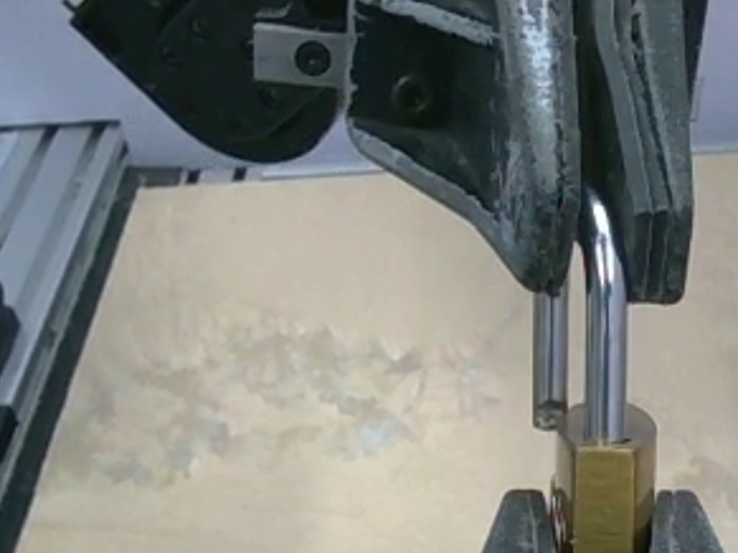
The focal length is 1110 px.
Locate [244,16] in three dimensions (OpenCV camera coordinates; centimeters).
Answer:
(-2.7, -6.1, 28.4)

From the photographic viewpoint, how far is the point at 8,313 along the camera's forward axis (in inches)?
24.56

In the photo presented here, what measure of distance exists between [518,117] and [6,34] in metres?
0.681

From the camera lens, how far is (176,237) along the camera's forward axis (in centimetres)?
68.1

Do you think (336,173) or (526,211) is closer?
(526,211)

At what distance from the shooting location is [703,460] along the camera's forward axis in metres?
0.481

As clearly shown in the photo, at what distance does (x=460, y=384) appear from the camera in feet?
1.791

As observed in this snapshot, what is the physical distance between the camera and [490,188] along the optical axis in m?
0.161

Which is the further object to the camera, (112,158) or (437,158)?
(112,158)

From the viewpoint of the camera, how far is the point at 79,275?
66.3 centimetres

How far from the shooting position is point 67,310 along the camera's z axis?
637 millimetres

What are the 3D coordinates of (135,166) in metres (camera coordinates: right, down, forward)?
(-0.146, -0.069, 0.783)

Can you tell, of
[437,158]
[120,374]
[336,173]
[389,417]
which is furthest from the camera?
[336,173]

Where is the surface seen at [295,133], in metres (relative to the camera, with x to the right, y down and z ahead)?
(-0.017, -0.037, 0.304)

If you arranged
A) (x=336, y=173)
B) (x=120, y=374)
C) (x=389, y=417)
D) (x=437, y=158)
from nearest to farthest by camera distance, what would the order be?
(x=437, y=158), (x=389, y=417), (x=120, y=374), (x=336, y=173)

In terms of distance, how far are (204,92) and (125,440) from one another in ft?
0.943

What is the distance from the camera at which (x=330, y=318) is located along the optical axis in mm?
603

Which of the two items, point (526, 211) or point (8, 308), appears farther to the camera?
point (8, 308)

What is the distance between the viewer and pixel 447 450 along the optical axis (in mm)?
510

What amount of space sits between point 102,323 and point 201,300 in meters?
0.051

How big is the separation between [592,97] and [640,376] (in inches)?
16.58

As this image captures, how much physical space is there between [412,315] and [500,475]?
12.7cm

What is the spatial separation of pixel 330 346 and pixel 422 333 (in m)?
0.047
